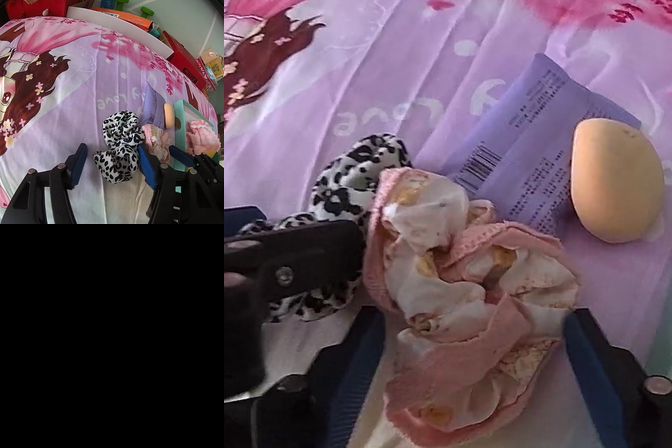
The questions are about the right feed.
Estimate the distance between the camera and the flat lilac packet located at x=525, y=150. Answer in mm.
130

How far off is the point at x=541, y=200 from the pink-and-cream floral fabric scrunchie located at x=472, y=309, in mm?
49

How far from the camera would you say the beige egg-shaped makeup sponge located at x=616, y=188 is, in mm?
124

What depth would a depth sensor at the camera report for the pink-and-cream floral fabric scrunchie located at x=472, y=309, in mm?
100

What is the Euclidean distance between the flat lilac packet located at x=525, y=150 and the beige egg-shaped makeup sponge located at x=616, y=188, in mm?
37

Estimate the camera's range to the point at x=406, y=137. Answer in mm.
166

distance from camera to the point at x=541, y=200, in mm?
127

